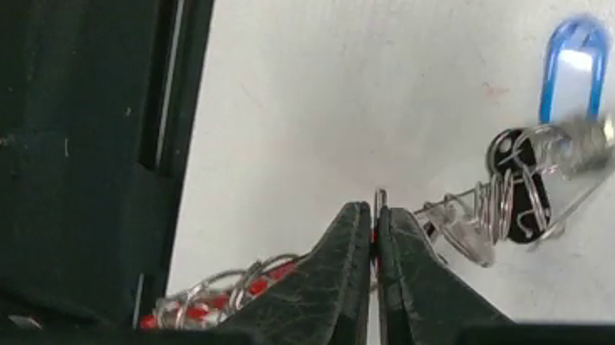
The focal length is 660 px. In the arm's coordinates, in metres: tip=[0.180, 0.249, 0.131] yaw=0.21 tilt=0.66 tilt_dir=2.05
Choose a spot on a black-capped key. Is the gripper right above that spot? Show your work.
Black-capped key: at (518, 163)
Spot straight below the gripper: (443, 111)
Gap right in the picture ~ 0.032 m
Gap up in the picture ~ -0.019 m
Picture right, in the arm's axes = (cos(yaw), sin(yaw)) = (cos(0.21), sin(0.21)) = (0.978, 0.208)
Picture up, in the arm's axes = (-sin(yaw), cos(yaw)) = (-0.208, 0.978)
Move = gap right * picture right + gap up * picture up = 0.032 * (0.978, 0.208) + (-0.019) * (-0.208, 0.978) = (0.035, -0.012) m
Goal = tip + move = (0.180, 0.249) + (0.035, -0.012) = (0.215, 0.237) m
Length of the move = sqrt(0.035**2 + (-0.012)**2) = 0.037 m
Lined up (within 0.02 m)? 0.037 >= 0.02, so no
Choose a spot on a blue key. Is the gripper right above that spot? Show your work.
Blue key: at (573, 71)
Spot straight below the gripper: (443, 111)
Gap right in the picture ~ 0.051 m
Gap up in the picture ~ 0.019 m
Picture right, in the arm's axes = (cos(yaw), sin(yaw)) = (cos(0.21), sin(0.21)) = (0.978, 0.208)
Picture up, in the arm's axes = (-sin(yaw), cos(yaw)) = (-0.208, 0.978)
Move = gap right * picture right + gap up * picture up = 0.051 * (0.978, 0.208) + 0.019 * (-0.208, 0.978) = (0.046, 0.029) m
Goal = tip + move = (0.180, 0.249) + (0.046, 0.029) = (0.226, 0.278) m
Length of the move = sqrt(0.046**2 + 0.029**2) = 0.054 m
Lined up (within 0.02 m)? 0.054 >= 0.02, so no
